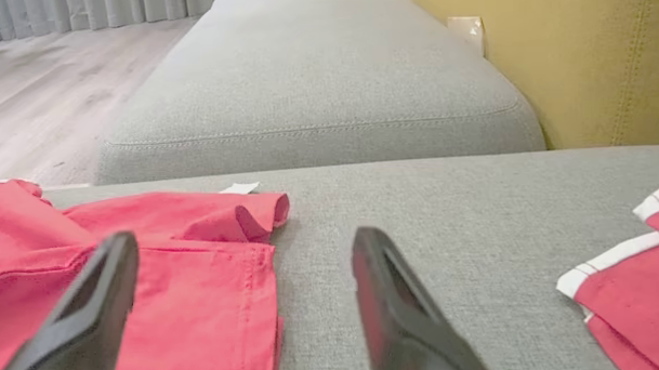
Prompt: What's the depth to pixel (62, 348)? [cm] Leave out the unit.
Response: 7.1

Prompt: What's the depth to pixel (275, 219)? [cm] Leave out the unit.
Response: 32.4

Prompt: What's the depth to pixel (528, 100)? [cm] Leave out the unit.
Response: 73.5

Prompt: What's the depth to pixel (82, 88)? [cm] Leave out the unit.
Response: 219.0

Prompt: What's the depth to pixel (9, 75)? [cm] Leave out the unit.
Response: 252.2

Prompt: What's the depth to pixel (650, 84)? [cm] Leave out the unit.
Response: 56.7

